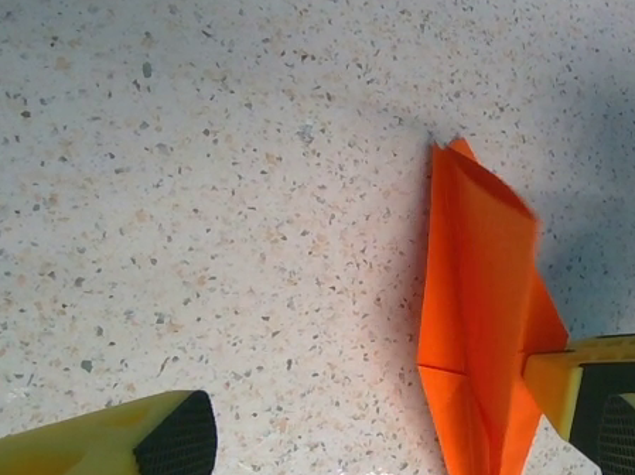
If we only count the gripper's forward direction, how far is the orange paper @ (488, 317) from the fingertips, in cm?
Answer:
about 12 centimetres
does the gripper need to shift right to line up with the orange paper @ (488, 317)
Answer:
yes
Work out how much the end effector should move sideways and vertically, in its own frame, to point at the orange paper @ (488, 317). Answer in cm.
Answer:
right by 3 centimetres; down by 7 centimetres
